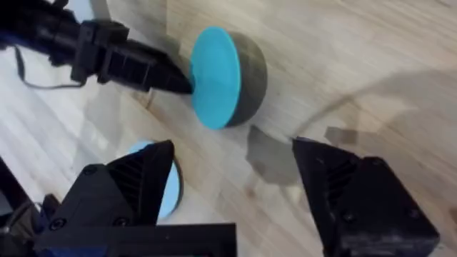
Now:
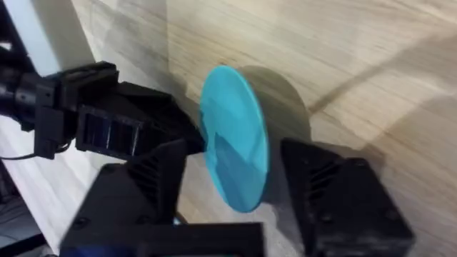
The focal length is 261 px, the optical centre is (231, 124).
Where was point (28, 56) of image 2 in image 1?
[64, 8]
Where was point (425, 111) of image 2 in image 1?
[335, 60]
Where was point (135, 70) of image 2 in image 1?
[136, 32]
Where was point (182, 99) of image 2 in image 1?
[175, 56]
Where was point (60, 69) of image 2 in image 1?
[94, 18]
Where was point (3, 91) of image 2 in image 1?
[45, 32]
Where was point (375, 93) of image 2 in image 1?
[308, 49]
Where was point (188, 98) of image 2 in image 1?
[180, 55]
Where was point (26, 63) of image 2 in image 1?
[63, 13]
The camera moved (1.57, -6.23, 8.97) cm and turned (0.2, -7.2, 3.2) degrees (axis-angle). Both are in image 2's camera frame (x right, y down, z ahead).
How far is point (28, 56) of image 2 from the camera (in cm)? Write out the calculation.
Same point in image 1: (64, 8)
Lens distortion: small
Without the rotation = (64, 8) rotated by (-0.2, 7.2, -3.2) degrees = (102, 25)
Shift in x = 102 - 28 = 74 px
Pixels from centre = 102 - 231 = -129 px
Depth = (focal length * move right - pixels from centre * move ahead) / shift = (261 * 1.57 - (-129) * 8.97) / 74 = (409.77 - (-1157.13)) / 74 = 1566.9 / 74 = 21.2 cm
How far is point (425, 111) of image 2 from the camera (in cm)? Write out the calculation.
Same point in image 1: (335, 60)
Lens distortion: small
Without the rotation = (335, 60) rotated by (-0.2, 7.2, -3.2) degrees = (371, 50)
Shift in y = 50 - 111 = -61 px
Pixels from centre = 50 - 124 = -74 px
Depth = (focal length * move down - pixels from centre * move ahead) / shift = (261 * (-6.23) - (-74) * 8.97) / (-61) = (-1626.03 - (-663.78)) / (-61) = -962.25 / (-61) = 15.8 cm
